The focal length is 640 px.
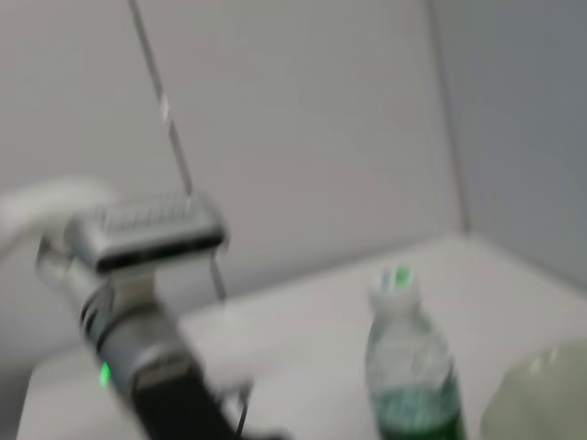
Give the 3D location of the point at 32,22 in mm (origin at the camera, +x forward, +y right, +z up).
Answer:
(723, -288, 217)

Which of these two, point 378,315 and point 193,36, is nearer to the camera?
point 378,315

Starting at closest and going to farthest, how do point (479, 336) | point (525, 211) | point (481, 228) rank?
point (479, 336)
point (525, 211)
point (481, 228)

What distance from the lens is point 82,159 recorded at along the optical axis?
0.780 m

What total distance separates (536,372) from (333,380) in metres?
0.200

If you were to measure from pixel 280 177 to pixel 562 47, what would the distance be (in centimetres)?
37.8

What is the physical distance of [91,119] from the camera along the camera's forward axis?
30.33 inches

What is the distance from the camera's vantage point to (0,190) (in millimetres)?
763

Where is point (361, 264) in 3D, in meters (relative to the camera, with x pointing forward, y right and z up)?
(0.868, 0.091, -0.060)

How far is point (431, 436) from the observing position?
16.17 inches

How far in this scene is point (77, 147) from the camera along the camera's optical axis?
775 mm

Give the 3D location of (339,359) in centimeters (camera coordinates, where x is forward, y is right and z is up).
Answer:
(65.6, 4.7, -14.2)

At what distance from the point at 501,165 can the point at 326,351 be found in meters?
0.308

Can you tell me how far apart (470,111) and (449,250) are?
18.3 cm

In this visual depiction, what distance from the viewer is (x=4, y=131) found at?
0.746 m

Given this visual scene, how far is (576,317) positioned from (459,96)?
0.311 meters

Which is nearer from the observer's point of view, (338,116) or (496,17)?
(496,17)

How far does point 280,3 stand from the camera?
78.1cm

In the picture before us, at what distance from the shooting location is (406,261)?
2.799 feet

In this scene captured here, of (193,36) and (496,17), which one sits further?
(193,36)

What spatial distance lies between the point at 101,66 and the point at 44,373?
14.33 inches

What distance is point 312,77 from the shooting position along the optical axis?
2.670 ft

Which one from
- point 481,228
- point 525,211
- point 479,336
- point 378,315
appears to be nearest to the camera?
point 378,315
